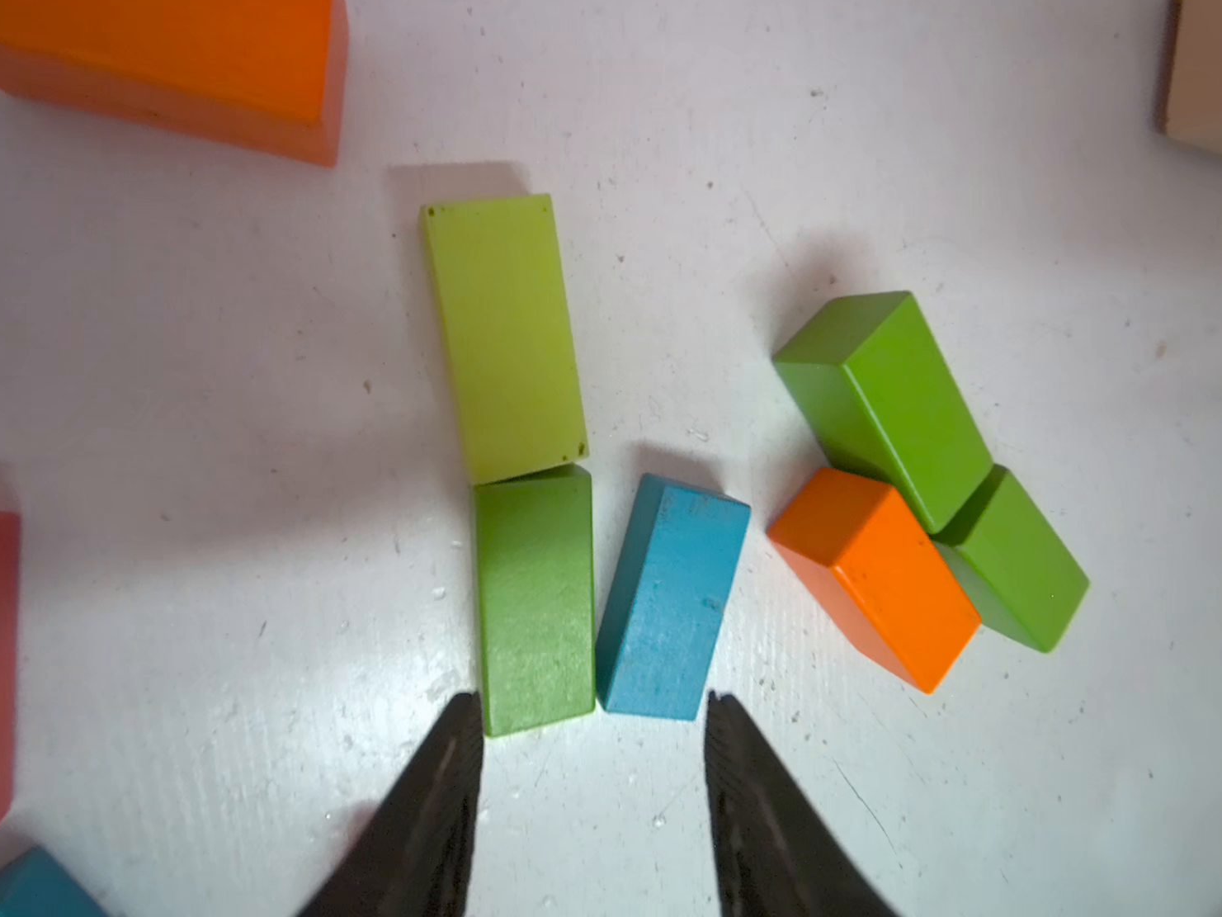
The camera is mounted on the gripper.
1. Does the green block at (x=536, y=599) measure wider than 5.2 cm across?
no
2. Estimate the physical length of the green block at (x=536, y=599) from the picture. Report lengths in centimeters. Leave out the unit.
6.1
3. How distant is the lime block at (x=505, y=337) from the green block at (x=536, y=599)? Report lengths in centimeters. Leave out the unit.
6.1
